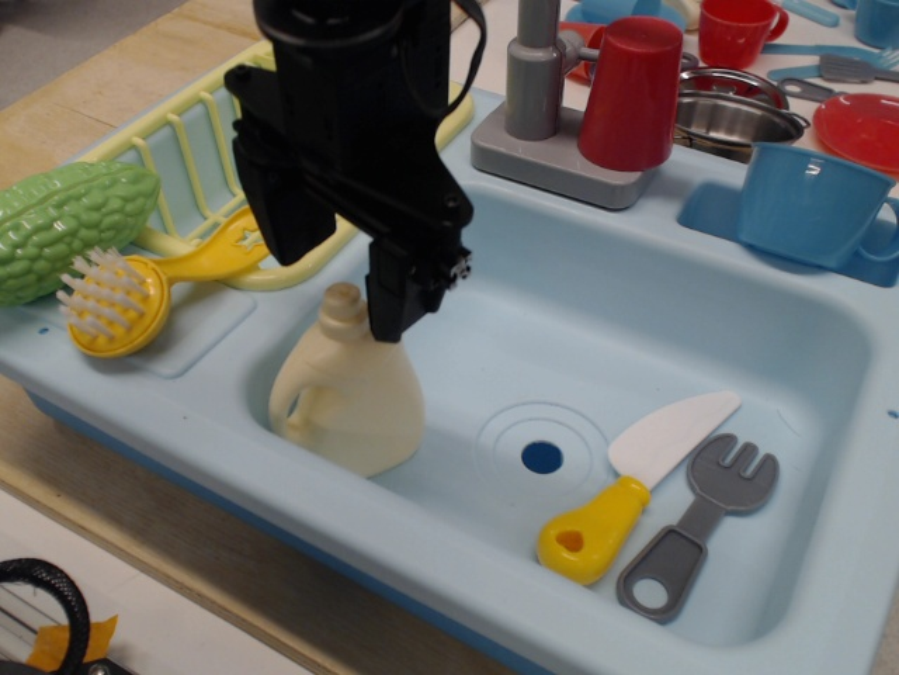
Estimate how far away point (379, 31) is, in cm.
21.7
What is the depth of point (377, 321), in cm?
28.4
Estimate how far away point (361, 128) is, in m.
0.242
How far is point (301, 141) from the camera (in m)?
0.255
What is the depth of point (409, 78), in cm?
24.6
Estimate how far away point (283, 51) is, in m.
0.234
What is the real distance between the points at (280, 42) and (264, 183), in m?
0.073
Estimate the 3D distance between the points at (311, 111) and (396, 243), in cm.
4.4
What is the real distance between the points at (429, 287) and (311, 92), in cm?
8.1
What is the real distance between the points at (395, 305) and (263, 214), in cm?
6.5
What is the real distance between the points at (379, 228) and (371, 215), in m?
0.005
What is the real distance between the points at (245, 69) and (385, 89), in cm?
6.5
